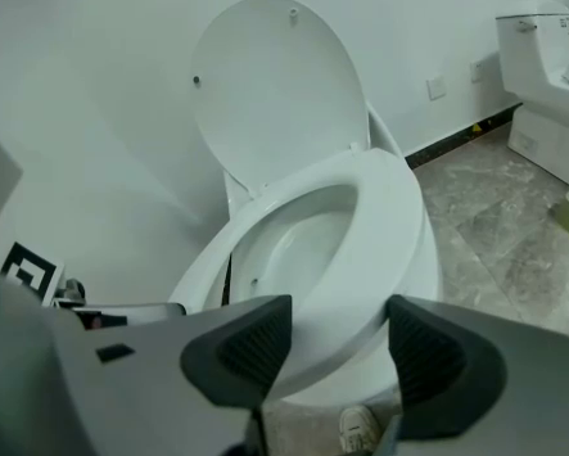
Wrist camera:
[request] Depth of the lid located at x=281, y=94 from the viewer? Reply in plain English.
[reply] About 34.3 cm.
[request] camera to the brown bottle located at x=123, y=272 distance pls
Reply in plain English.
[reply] I'd need a view that shows the brown bottle, and this one doesn't.
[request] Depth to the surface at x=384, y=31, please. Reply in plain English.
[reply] 39.0 cm.
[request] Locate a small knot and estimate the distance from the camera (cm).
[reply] I can't answer that: there isn't a small knot in the photo.
